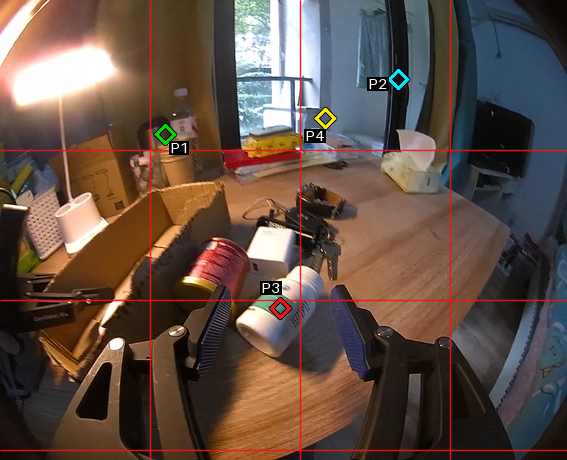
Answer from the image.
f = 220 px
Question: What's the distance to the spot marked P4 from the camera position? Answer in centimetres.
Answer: Depth: 213.8 centimetres.

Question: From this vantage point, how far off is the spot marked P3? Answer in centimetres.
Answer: It's 15.1 centimetres away.

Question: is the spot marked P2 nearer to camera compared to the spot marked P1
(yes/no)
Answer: No

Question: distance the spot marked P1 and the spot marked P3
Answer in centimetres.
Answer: Around 46.4 centimetres, point to point.

